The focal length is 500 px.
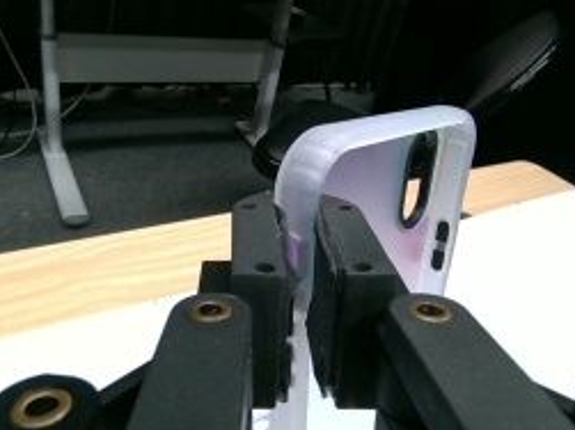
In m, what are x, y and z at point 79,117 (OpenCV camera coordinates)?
(-0.779, -0.363, 1.831)

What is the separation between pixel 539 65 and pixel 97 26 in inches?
56.92

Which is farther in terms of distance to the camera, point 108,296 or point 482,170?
point 482,170

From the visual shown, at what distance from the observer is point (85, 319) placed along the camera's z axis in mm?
289

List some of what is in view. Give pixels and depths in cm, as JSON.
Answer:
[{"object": "phone case", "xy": [372, 193], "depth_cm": 17.6}]

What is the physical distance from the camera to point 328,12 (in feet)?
7.44

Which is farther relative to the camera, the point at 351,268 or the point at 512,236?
the point at 512,236

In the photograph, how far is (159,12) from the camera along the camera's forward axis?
5.955 ft

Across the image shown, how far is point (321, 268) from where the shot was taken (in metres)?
0.10

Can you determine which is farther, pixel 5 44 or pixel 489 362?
pixel 5 44

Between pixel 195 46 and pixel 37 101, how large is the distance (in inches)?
24.29

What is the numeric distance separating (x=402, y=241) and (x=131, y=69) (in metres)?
1.53

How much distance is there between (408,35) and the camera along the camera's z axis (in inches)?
50.68

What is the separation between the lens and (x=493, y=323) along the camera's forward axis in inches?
14.66

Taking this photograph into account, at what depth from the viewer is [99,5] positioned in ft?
5.47

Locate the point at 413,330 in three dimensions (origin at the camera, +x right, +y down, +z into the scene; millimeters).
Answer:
(18, 17, 71)

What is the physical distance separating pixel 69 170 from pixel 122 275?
4.177 ft

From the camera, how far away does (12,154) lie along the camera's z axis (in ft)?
5.05
